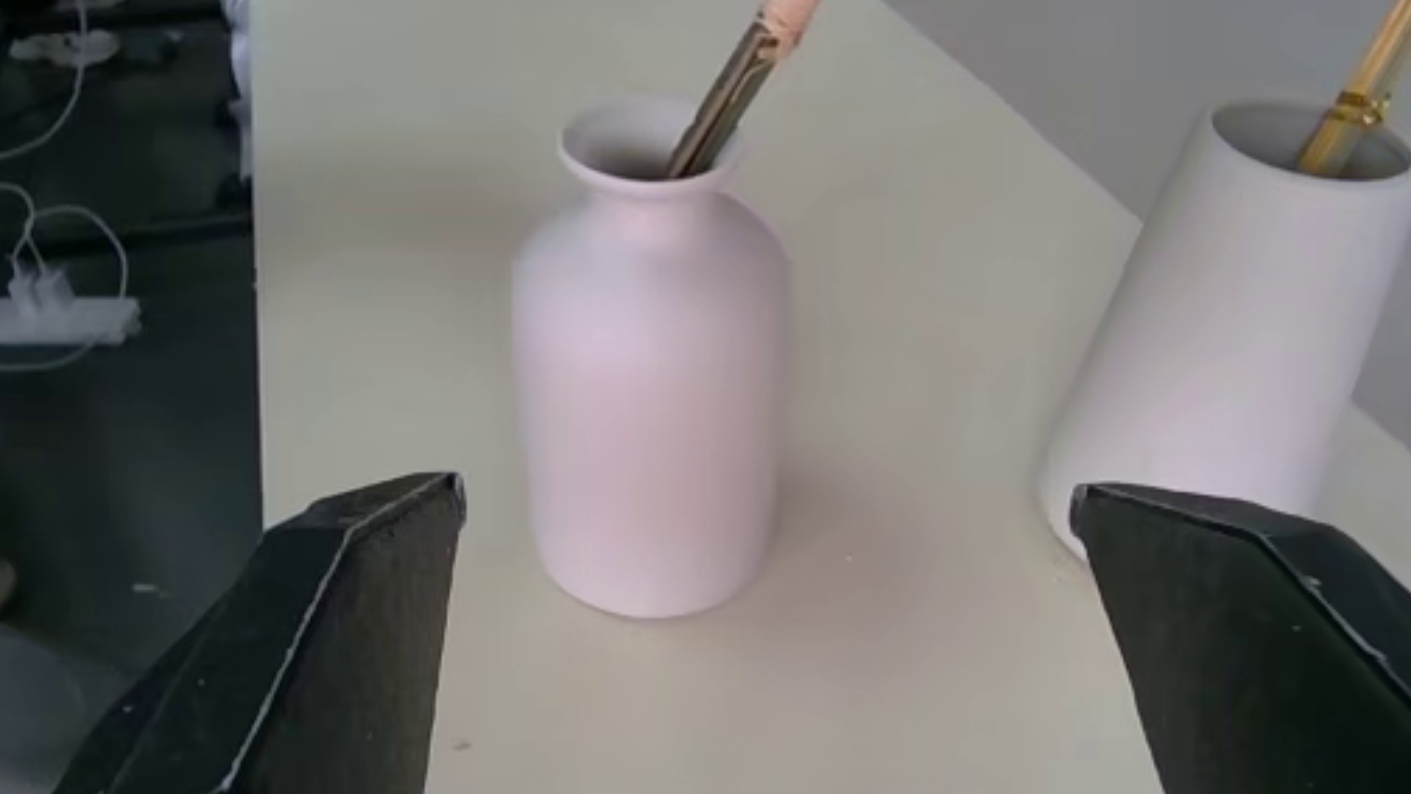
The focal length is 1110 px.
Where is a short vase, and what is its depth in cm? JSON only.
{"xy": [646, 362], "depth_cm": 26.9}
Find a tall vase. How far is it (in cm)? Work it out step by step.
Location: (1227, 306)
Opposite edges: (1113, 299), (1353, 384)
Apparent span = √((1353 - 1113)² + (384 - 299)²) = 255 px
Actual span ≈ 6.5 cm
Distance from the camera = focal length × actual span / apparent span = 1110 × 6.5 / 255 = 28.3 cm
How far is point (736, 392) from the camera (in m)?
0.279
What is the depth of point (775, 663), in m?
0.328
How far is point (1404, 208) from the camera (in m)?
0.260
